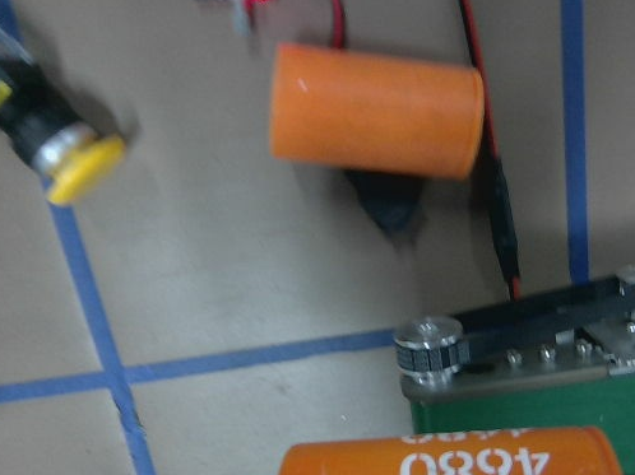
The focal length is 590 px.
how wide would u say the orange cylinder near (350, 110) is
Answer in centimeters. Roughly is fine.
4 cm, roughly.
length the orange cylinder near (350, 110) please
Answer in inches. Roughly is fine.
Around 3 in long.
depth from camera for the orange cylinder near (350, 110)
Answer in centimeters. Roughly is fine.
22 cm.
